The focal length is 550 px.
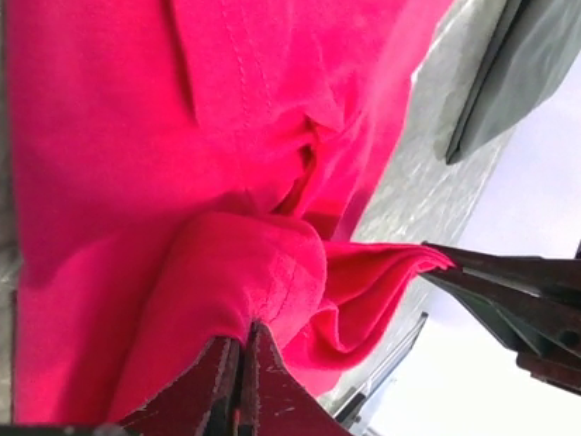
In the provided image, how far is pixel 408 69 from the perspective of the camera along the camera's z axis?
10.58 inches

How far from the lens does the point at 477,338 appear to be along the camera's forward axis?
0.800 metres

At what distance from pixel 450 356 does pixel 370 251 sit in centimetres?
66.8

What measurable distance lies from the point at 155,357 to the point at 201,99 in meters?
0.074

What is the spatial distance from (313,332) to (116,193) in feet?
0.281

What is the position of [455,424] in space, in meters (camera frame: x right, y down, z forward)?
(0.267, 0.334, 0.874)

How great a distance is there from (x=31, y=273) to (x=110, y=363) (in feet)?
0.200

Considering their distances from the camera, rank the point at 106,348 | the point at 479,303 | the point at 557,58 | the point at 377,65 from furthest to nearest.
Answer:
the point at 557,58 → the point at 479,303 → the point at 377,65 → the point at 106,348

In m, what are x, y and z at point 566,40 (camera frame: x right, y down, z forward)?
(0.222, -0.143, 0.464)

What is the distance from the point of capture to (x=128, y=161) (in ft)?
0.495

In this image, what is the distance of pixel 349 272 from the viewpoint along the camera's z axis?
0.750 ft

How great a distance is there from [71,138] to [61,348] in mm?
71

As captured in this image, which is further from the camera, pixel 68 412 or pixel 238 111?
pixel 68 412

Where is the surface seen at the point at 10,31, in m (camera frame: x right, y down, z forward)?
(-0.056, -0.037, 0.112)

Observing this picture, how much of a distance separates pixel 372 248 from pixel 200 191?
8.7cm

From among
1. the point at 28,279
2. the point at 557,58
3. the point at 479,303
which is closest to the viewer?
the point at 28,279

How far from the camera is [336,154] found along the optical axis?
0.215 m

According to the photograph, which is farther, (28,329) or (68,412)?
(68,412)

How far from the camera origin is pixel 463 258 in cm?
26.8

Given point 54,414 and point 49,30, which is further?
point 54,414

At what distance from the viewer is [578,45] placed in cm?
52.1

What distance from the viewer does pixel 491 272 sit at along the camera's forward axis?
26.1 centimetres

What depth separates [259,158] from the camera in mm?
194
